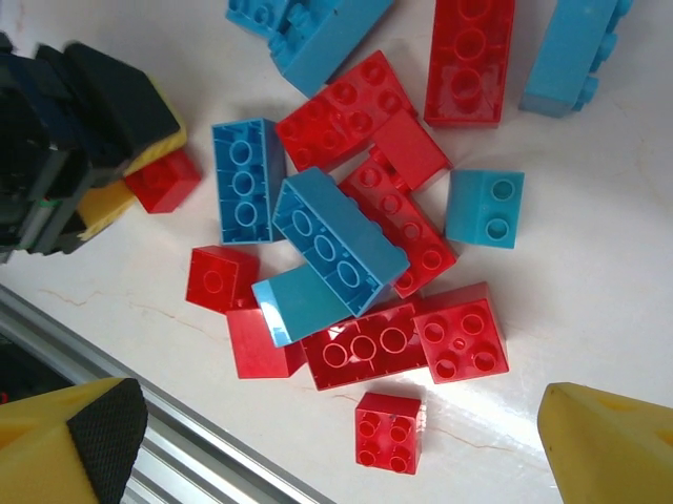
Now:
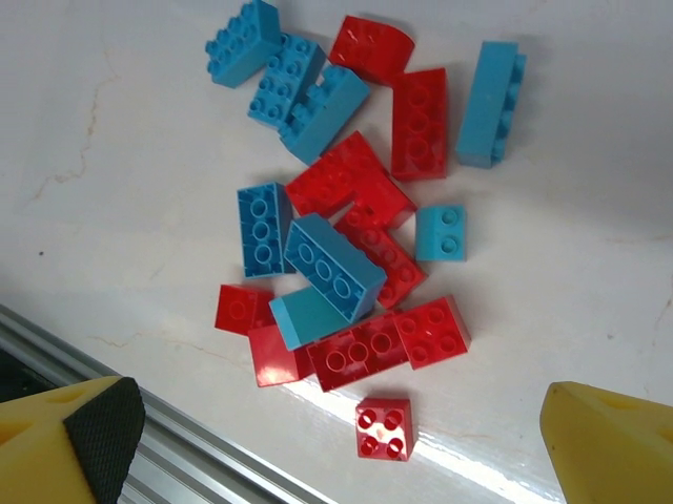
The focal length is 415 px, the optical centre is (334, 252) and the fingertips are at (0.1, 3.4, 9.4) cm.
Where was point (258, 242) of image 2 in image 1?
[239, 197]
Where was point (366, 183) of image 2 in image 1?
[388, 130]
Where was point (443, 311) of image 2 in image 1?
[482, 318]
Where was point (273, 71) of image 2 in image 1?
out of view
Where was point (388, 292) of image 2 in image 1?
[408, 278]
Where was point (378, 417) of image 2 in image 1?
[382, 423]
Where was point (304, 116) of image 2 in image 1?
[305, 23]
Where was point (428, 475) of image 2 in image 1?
[436, 482]
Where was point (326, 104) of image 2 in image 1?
[337, 7]
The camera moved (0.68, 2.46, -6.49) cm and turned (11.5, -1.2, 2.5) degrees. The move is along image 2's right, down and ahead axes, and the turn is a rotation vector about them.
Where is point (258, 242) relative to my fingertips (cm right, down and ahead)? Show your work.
In image 1: (239, 197)
Lens distortion: small
With the camera's turn undone = (239, 197) rotated by (-11.5, 1.2, -2.5) degrees = (248, 285)
Parallax in y = 285 - 242 = 43 px
Pixels from centre = 285 - 252 = 33 px
Depth = (focal length · move down - pixels from centre · move ahead) / parallax = (415 · 2.46 - 33 · (-6.49)) / 43 = (1020.9 - (-214.17)) / 43 = 1235.07 / 43 = 28.7 cm
Right of the camera = (x - centre x) · depth / focal length = (258 - 334) · 28.7 / 415 = -5.3 cm
Down from the camera = (y - centre y) · depth / focal length = (242 - 252) · 28.7 / 415 = -0.7 cm
Offset = (right, down, depth) - fingertips = (-5.3, -0.7, 28.7) - (0.1, 3.4, 9.4) = (-5.4, -4.1, 19.3) cm
If I closed now, would that point be between the fingertips? no
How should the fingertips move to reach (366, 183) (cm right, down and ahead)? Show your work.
In image 1: (388, 130)
Lens distortion: small
With the camera's turn undone = (388, 130) rotated by (-11.5, 1.2, -2.5) degrees = (391, 214)
Parallax in y = 214 - 183 = 31 px
Pixels from centre = 214 - 252 = -38 px
Depth = (focal length · move down - pixels from centre · move ahead) / parallax = (415 · 2.46 - (-38) · (-6.49)) / 31 = (1020.9 - 246.62) / 31 = 774.28 / 31 = 25.0 cm
Right of the camera = (x - centre x) · depth / focal length = (366 - 334) · 25.0 / 415 = 1.9 cm
Down from the camera = (y - centre y) · depth / focal length = (183 - 252) · 25.0 / 415 = -4.2 cm
Offset = (right, down, depth) - fingertips = (1.9, -4.2, 25.0) - (0.1, 3.4, 9.4) = (1.8, -7.6, 15.6) cm
If I closed now, would that point be between the fingertips? no
